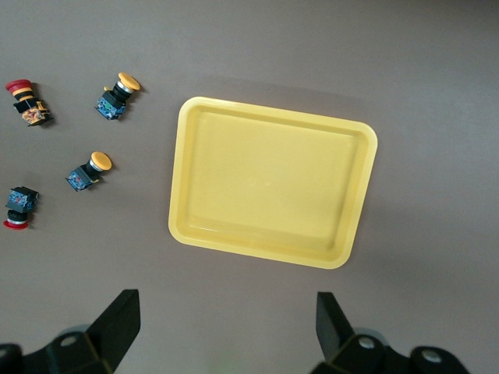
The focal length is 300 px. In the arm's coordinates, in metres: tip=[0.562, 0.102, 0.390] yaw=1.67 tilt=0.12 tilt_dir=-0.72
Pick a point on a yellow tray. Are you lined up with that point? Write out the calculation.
Yellow tray: at (273, 183)
Going straight down, the gripper lands at: (261, 178)
Gap right in the image ≈ 0.021 m
Gap up in the image ≈ -0.009 m
Image right, in the arm's axes = (cos(yaw), sin(yaw)) = (cos(1.67), sin(1.67)) = (-0.099, 0.995)
Image up, in the arm's axes = (-sin(yaw), cos(yaw)) = (-0.995, -0.099)
Move = gap right * image right + gap up * image up = 0.021 * (-0.099, 0.995) + (-0.009) * (-0.995, -0.099) = (0.007, 0.022) m
New position = tip + move = (0.562, 0.102) + (0.007, 0.022) = (0.569, 0.124) m
Distance to move = sqrt(0.007^2 + 0.022^2) = 0.023 m
Lined up (within 0.02 m)? 0.023 >= 0.02, so no
